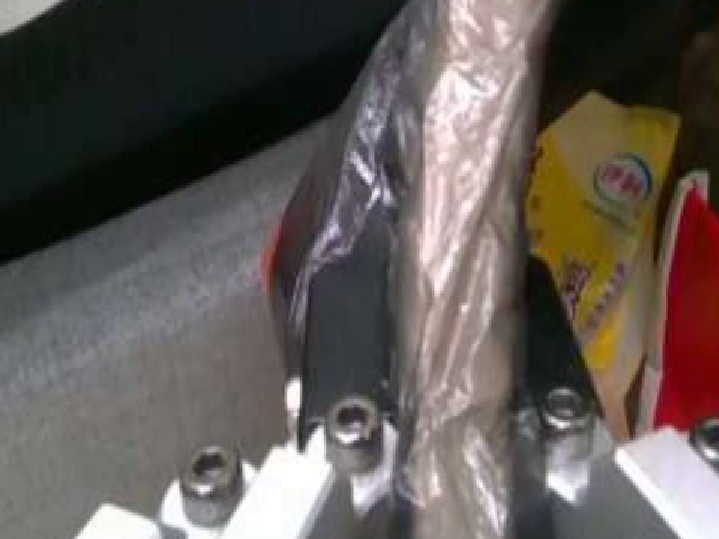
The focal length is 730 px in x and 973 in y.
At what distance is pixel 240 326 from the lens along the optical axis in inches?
14.80

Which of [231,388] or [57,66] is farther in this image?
[231,388]

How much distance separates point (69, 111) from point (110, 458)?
14.2 centimetres

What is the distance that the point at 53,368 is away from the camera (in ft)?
1.148

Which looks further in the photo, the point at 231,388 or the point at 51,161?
the point at 231,388

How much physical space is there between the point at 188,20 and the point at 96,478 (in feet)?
0.617

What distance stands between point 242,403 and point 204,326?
4.7cm

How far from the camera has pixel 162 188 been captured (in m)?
0.370

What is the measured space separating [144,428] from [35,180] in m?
0.112

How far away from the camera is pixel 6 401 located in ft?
1.133

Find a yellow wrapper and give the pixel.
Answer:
[596, 227]

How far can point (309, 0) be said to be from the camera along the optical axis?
33.2cm

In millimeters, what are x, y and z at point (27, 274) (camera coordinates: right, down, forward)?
(-158, 1, 352)

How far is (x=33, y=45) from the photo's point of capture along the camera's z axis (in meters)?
0.277

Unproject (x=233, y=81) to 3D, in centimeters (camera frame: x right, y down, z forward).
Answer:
(-5.9, -6.6, 34.4)

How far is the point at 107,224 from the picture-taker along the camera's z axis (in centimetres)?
36.5

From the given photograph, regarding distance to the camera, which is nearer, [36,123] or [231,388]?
[36,123]

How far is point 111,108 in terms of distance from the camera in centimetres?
31.8
